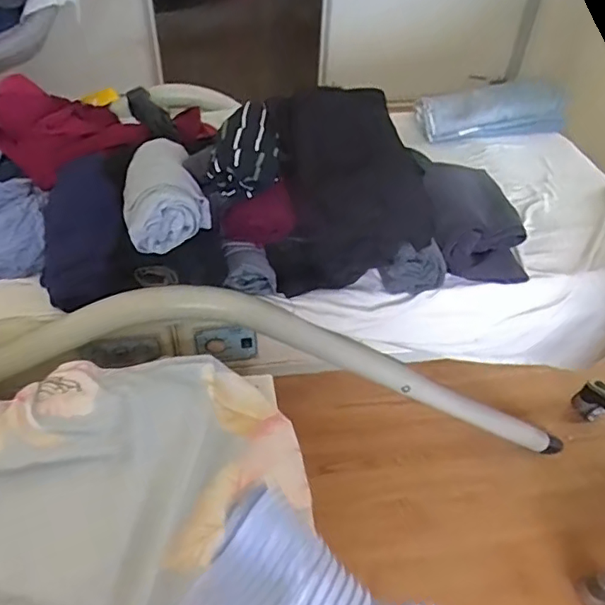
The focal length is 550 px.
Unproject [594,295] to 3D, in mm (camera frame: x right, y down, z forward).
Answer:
(429, -10, 811)

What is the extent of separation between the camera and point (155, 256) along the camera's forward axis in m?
0.655

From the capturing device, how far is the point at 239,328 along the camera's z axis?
748mm

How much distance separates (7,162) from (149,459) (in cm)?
67.6

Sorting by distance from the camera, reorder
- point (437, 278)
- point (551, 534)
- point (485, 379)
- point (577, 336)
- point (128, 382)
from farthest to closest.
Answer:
point (485, 379) > point (551, 534) > point (577, 336) > point (437, 278) > point (128, 382)

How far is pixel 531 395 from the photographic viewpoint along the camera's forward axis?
1211 millimetres

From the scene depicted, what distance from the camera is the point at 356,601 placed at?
0.276 m

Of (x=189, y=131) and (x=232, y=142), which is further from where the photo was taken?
(x=189, y=131)

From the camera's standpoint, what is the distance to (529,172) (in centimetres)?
99.4

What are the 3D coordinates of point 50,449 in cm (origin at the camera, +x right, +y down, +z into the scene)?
(-24.3, 14.2, 53.2)

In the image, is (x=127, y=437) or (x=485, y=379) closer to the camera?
(x=127, y=437)

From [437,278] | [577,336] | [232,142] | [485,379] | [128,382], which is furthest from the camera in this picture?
[485,379]

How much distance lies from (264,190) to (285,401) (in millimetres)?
568

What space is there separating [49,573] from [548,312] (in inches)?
27.28

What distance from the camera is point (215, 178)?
2.216 ft

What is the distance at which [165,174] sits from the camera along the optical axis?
2.294 ft

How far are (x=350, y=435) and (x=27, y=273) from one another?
2.251 ft

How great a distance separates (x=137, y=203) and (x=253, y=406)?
27.7cm

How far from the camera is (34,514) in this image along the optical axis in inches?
19.36

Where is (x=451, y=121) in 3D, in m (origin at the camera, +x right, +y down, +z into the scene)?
(0.288, -0.349, 1.060)

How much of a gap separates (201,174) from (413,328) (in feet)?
1.192

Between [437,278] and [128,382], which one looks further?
[437,278]

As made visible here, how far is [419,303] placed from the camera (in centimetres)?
77.1
